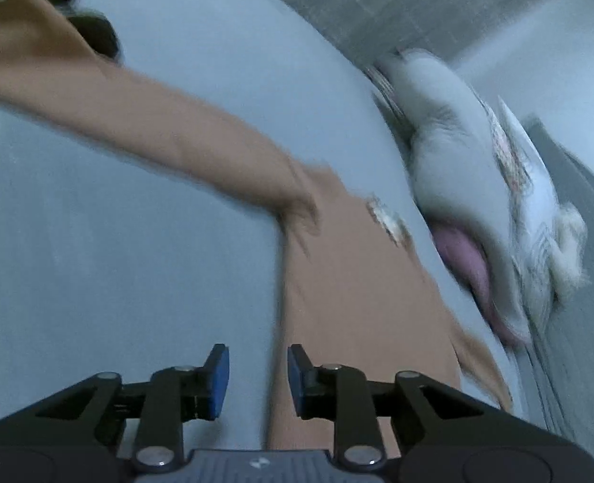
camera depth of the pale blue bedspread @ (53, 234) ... 166mm.
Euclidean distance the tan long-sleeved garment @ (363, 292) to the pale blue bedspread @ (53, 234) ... 292mm.
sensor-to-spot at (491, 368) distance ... 595mm.
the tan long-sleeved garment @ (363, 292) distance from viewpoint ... 364mm.
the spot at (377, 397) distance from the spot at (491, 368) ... 652mm.
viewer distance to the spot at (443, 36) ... 2051mm.
